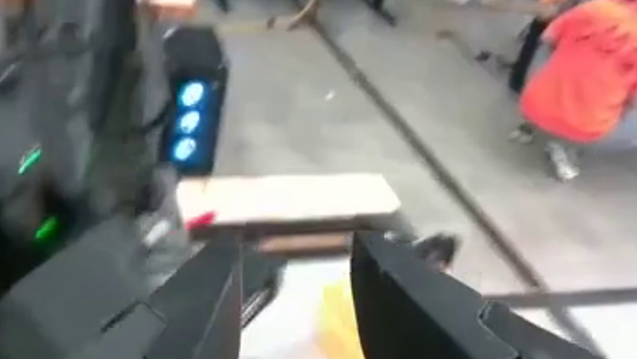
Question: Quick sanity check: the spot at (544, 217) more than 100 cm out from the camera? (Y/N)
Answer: Y

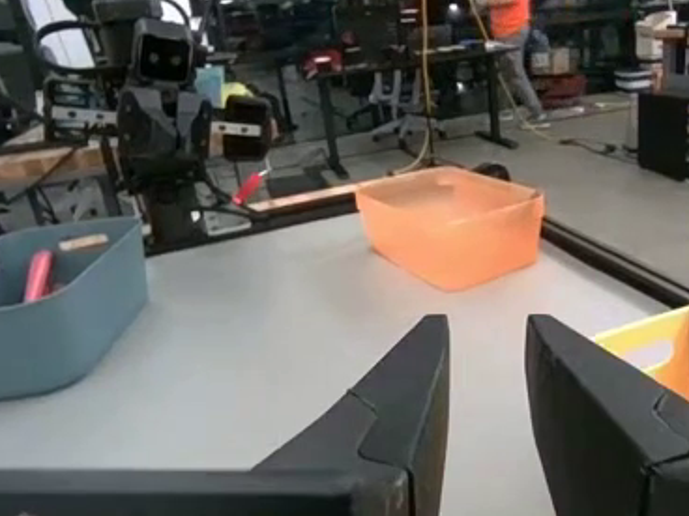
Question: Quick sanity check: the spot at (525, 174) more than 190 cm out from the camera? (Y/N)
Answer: Y

